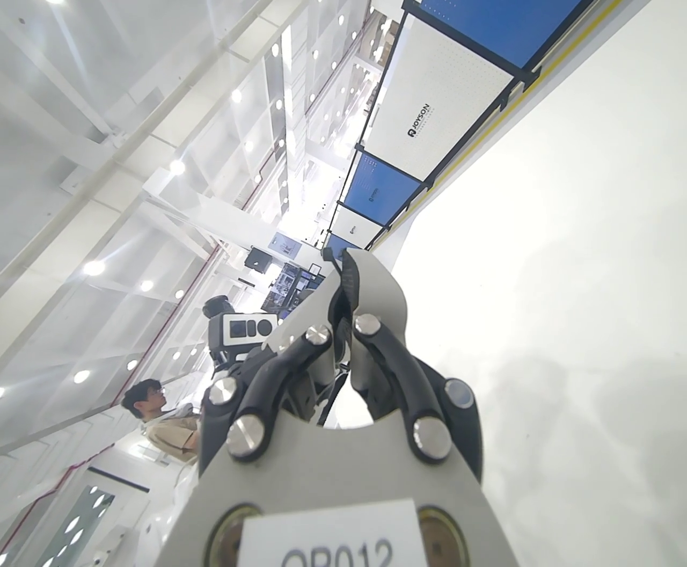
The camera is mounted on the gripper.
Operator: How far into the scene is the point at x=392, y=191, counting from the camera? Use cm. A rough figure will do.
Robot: 331 cm
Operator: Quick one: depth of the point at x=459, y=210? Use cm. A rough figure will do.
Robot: 44 cm
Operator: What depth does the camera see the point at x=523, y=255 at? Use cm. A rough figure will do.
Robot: 25 cm
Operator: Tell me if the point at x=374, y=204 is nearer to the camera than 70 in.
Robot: No
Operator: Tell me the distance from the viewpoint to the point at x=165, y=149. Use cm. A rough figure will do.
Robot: 474 cm
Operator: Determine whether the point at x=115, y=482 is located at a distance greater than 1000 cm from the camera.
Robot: No
